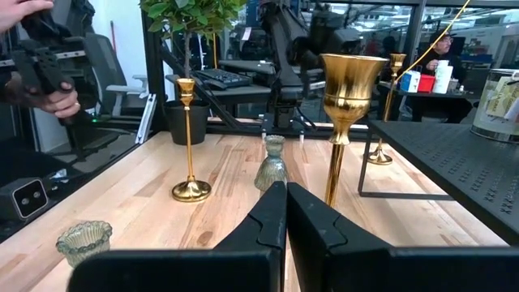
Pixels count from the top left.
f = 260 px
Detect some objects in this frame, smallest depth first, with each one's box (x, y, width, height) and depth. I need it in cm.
- small ribbed glass cup: [56, 221, 56, 47]; 21.8 cm
- gold candlestick holder: [172, 79, 40, 124]; 45.1 cm
- glass bud vase: [255, 135, 32, 56]; 48.5 cm
- potted green plant: [140, 0, 107, 145]; 56.4 cm
- black computer keyboard: [196, 69, 55, 21]; 121.2 cm

